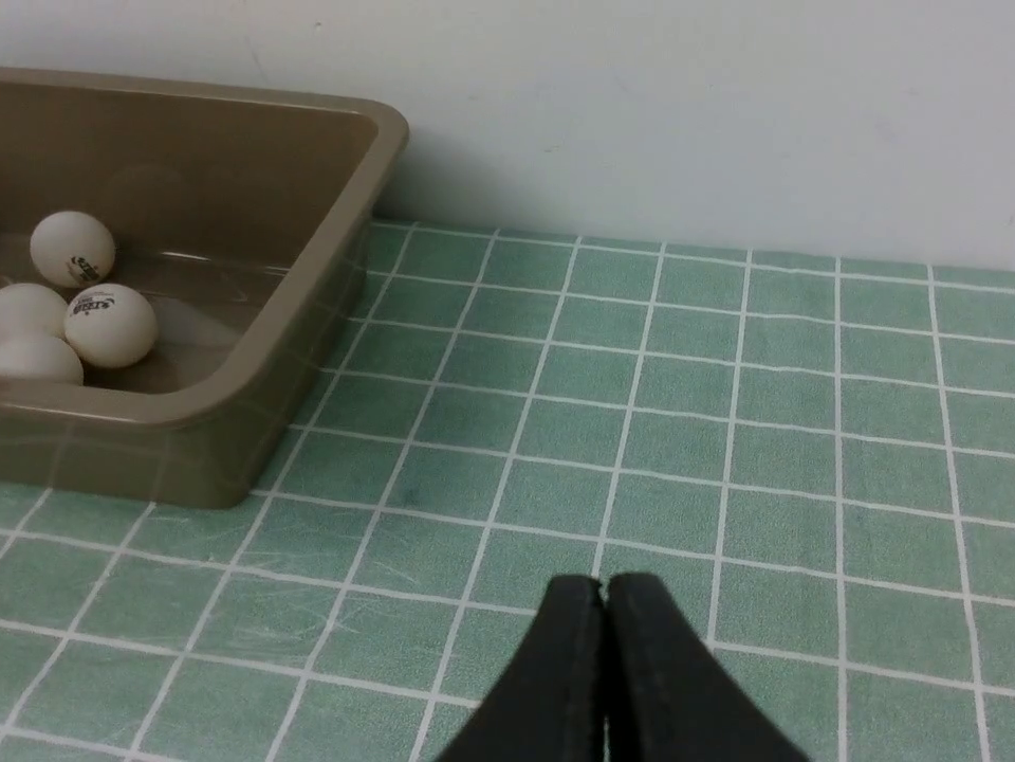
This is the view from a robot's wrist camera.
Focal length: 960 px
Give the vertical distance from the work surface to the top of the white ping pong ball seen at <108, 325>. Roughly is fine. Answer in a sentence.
Its top is 4 cm up.
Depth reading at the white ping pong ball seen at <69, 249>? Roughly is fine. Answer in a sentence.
That's 49 cm.
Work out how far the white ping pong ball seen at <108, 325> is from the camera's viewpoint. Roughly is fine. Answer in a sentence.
Its depth is about 45 cm.
